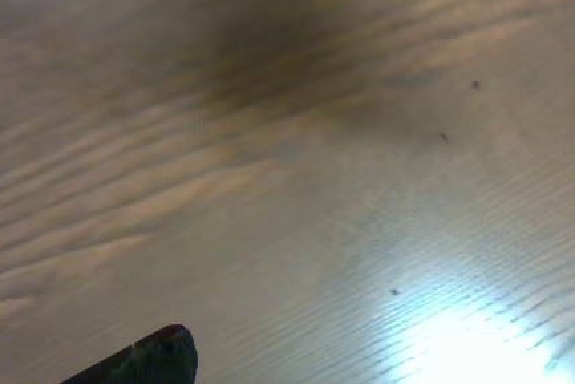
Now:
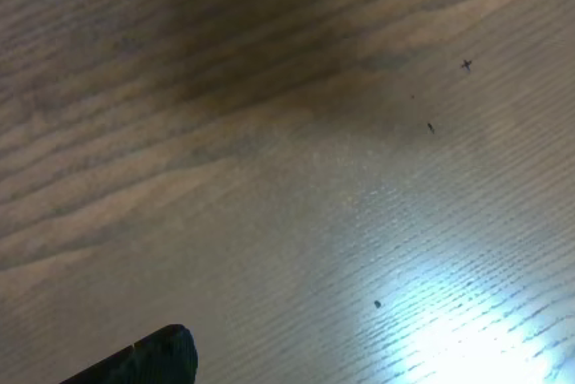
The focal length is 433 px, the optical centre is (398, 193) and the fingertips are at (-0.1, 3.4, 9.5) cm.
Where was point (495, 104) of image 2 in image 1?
[501, 118]
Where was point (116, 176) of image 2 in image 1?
[173, 173]
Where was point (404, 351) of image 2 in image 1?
[416, 336]
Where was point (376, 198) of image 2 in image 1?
[394, 198]
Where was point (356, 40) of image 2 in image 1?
[380, 62]
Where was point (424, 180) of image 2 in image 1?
[437, 183]
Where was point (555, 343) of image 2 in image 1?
[554, 334]
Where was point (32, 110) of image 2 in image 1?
[107, 117]
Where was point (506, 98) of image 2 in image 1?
[510, 113]
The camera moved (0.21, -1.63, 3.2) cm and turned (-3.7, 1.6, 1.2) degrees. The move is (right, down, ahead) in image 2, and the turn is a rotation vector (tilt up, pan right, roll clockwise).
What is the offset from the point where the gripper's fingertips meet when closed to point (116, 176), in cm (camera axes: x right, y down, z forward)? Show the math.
Same point in image 1: (173, 173)
Lens distortion: small
With the camera's turn undone = (173, 173) rotated by (3.7, -1.6, -1.2) degrees = (156, 149)
Parallax in x = 156 - 116 = 40 px
Pixels from centre = 156 - 398 = -242 px
Depth = (focal length * move right - pixels from centre * move ahead) / parallax = (433 * 0.21 - (-242) * 3.2) / 40 = (90.93 - (-774.4)) / 40 = 865.33 / 40 = 21.6 cm
Right of the camera ~ -14.3 cm
Down from the camera ~ -0.9 cm
Offset = (right, down, depth) - fingertips = (-14.3, -0.9, 21.6) - (-0.1, 3.4, 9.5) = (-14.2, -4.3, 12.1) cm
Between the fingers? no
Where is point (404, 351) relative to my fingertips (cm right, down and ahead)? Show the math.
Same point in image 1: (416, 336)
Lens distortion: small
With the camera's turn undone = (416, 336) rotated by (3.7, -1.6, -1.2) degrees = (406, 305)
Parallax in y = 305 - 351 = -46 px
Pixels from centre = 305 - 193 = 112 px
Depth = (focal length * move down - pixels from centre * move ahead) / parallax = (433 * (-1.63) - 112 * 3.2) / (-46) = (-705.79 - 358.4) / (-46) = -1064.19 / (-46) = 23.1 cm
Right of the camera = (x - centre x) * depth / focal length = (404 - 398) * 23.1 / 433 = 0.3 cm
Down from the camera = (y - centre y) * depth / focal length = (351 - 193) * 23.1 / 433 = 8.4 cm
Offset = (right, down, depth) - fingertips = (0.3, 8.4, 23.1) - (-0.1, 3.4, 9.5) = (0.4, 5.0, 13.6) cm
Between the fingers? no
